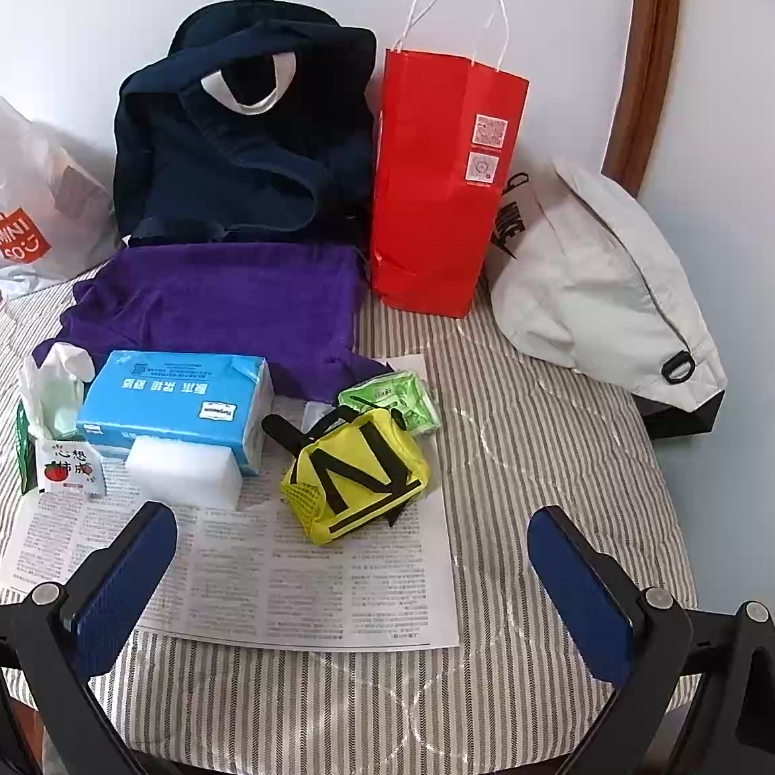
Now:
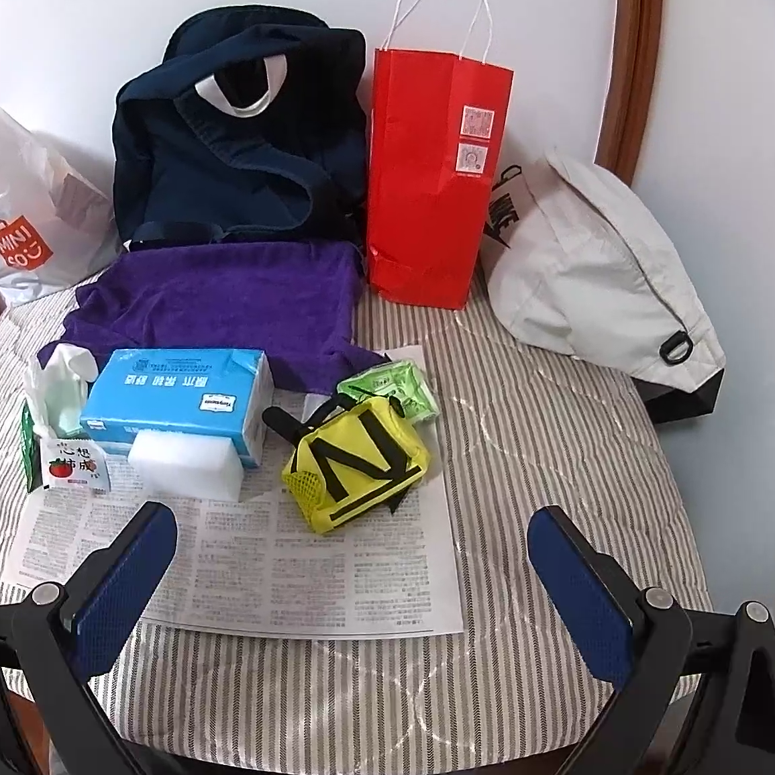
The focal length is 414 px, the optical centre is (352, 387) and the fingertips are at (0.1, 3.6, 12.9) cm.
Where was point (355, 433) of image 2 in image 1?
[356, 445]
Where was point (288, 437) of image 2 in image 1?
[288, 447]
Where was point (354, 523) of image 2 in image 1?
[353, 535]
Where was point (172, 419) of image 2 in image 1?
[170, 426]
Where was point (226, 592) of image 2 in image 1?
[223, 601]
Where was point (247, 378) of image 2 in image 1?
[247, 386]
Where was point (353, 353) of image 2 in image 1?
[355, 362]
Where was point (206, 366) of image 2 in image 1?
[205, 372]
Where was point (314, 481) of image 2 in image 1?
[314, 493]
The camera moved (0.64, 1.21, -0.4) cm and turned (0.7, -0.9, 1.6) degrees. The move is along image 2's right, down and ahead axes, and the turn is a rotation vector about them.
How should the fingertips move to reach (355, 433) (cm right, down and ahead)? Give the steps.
Same point in image 1: (356, 445)
Lens distortion: small
Corrected for the turn = (356, 445) rotated by (-0.7, 0.9, -1.6) degrees = (364, 450)
Disparity in y = 450 - 433 = 17 px
Pixels from centre = 450 - 387 = 63 px
Depth = (focal length × move down - pixels from centre × move ahead) / disparity = (414 × 1.21 - 63 × (-0.4)) / 17 = (500.94 - (-25.2)) / 17 = 526.14 / 17 = 30.9 cm
Right of the camera = (x - centre x) × depth / focal length = (355 - 352) × 30.9 / 414 = 0.2 cm
Down from the camera = (y - centre y) × depth / focal length = (433 - 387) × 30.9 / 414 = 3.4 cm
Offset = (right, down, depth) - fingertips = (0.2, 3.4, 30.9) - (0.1, 3.6, 12.9) = (0.1, -0.2, 18.0) cm
If I closed now, would that point be between the fingertips? no
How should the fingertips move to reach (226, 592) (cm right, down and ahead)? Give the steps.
Same point in image 1: (223, 601)
Lens distortion: too large to triangulate
Depth ≈ 25.6 cm
Right of the camera ≈ -8.9 cm
Down from the camera ≈ 14.4 cm
Offset = (right, down, depth) - fingertips = (-8.9, 14.4, 25.6) - (0.1, 3.6, 12.9) = (-9.0, 10.8, 12.7) cm
If I closed now, would that point be between the fingertips? no
